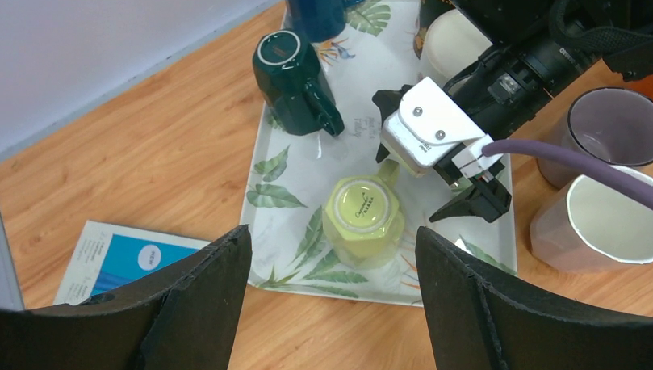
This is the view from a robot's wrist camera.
Question: Find the depth of pixel (x=302, y=189).
a: 0.432 meters b: 0.722 meters c: 0.154 meters d: 0.258 meters
Answer: a

Question: Which is farther away in this picture, pixel (x=289, y=215) or pixel (x=573, y=136)?
a: pixel (x=573, y=136) b: pixel (x=289, y=215)
Answer: b

Question: closest to cam between pixel (x=173, y=283) and pixel (x=326, y=271)?
a: pixel (x=326, y=271) b: pixel (x=173, y=283)
Answer: b

Question: Measure the straight-line distance from pixel (x=107, y=137) to pixel (x=72, y=291).
a: 0.393 meters b: 0.126 meters c: 0.222 meters
Answer: c

